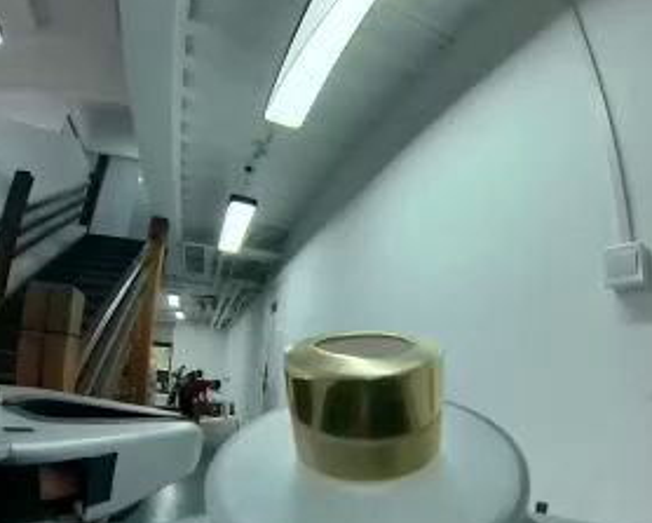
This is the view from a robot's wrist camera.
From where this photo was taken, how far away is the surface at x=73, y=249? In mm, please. Approximately 3968 mm.
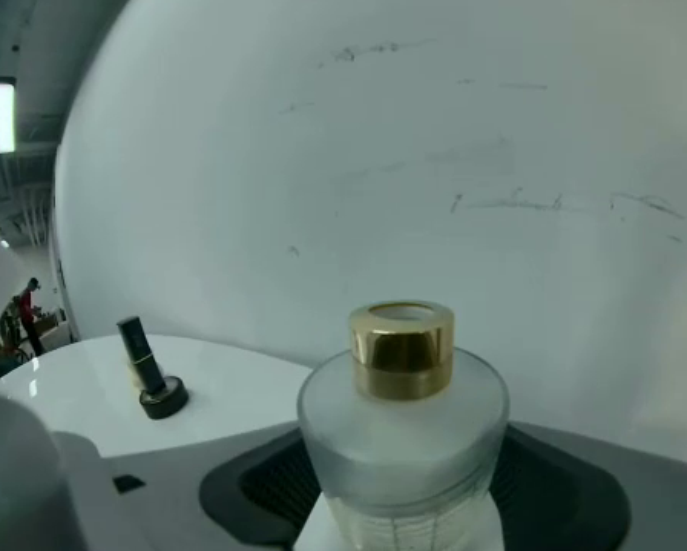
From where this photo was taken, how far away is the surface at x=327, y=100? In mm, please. Approximately 198 mm.
